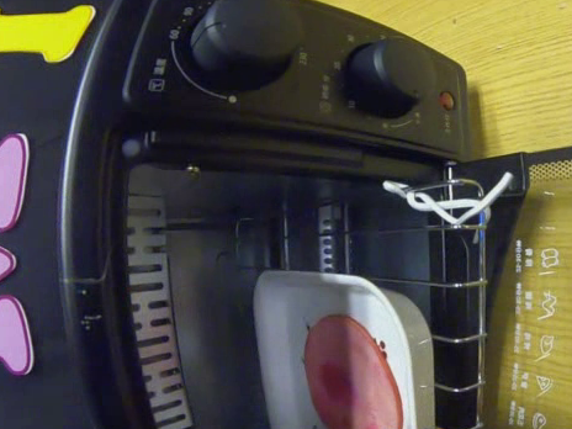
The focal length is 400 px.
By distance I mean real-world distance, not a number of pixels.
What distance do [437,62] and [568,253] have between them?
127 millimetres

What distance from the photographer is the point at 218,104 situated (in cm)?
12.8

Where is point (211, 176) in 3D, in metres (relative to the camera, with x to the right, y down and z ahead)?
(-0.029, -0.016, 0.151)

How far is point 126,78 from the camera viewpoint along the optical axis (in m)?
0.12

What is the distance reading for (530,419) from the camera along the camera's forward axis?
0.517ft

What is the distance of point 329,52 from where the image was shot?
14.9 centimetres

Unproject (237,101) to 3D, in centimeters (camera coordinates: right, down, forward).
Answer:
(-1.8, -4.3, 13.1)

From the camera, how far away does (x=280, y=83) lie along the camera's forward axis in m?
0.14

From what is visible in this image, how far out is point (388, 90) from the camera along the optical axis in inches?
5.88

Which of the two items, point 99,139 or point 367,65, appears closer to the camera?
point 99,139

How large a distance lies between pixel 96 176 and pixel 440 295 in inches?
6.06

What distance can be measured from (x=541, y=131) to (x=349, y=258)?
143mm

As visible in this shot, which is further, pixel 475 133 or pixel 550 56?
pixel 475 133

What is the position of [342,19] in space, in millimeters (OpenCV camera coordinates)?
(16, -96, 153)

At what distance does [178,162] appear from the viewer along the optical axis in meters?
0.13

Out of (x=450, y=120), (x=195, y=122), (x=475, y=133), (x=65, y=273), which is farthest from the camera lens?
(x=475, y=133)

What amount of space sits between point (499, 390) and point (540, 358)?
0.04 metres

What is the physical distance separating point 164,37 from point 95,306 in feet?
0.32

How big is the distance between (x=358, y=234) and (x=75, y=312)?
0.581 feet

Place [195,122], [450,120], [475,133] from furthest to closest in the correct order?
1. [475,133]
2. [450,120]
3. [195,122]

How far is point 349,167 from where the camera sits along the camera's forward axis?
0.16 meters

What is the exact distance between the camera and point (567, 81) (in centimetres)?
16.0
